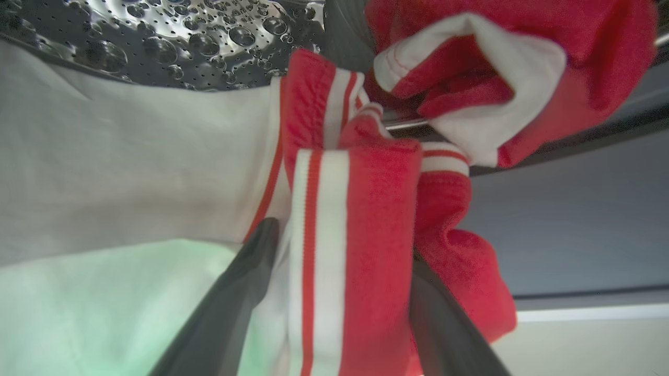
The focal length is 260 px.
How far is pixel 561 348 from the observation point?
367mm
